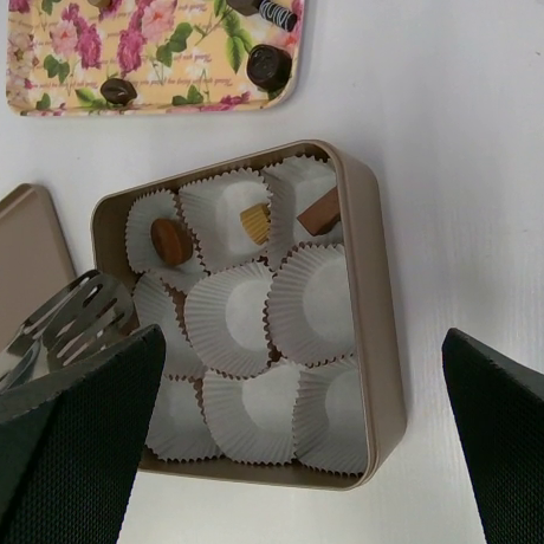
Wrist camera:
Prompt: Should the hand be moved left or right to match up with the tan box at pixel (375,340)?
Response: Right.

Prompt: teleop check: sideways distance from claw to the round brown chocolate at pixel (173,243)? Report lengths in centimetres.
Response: Left: 9.5 centimetres.

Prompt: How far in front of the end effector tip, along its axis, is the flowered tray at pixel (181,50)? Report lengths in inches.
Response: 10.4 inches.

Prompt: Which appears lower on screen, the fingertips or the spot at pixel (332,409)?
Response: The spot at pixel (332,409).

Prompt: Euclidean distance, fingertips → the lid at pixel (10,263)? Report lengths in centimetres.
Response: 41.5 centimetres.

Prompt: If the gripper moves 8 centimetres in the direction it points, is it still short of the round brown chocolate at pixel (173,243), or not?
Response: Yes.

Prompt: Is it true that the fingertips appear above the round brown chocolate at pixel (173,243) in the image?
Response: No.

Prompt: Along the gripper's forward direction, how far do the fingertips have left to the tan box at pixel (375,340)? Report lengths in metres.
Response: 0.054 metres.

